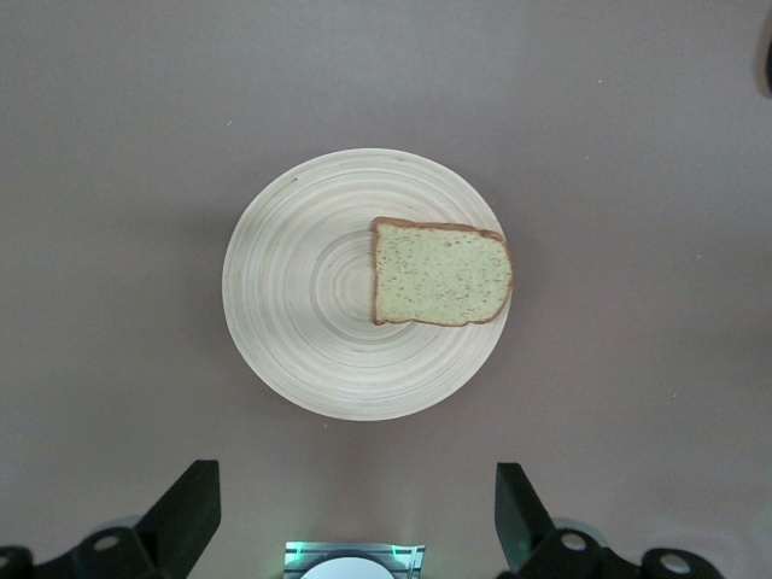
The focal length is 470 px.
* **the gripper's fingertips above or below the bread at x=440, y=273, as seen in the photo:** below
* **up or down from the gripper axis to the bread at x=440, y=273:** up
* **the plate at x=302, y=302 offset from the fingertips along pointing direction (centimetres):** 35
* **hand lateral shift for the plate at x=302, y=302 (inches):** 3 left
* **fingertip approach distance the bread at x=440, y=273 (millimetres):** 324
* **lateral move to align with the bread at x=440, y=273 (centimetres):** 6 right
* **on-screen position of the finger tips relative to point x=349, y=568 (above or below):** above
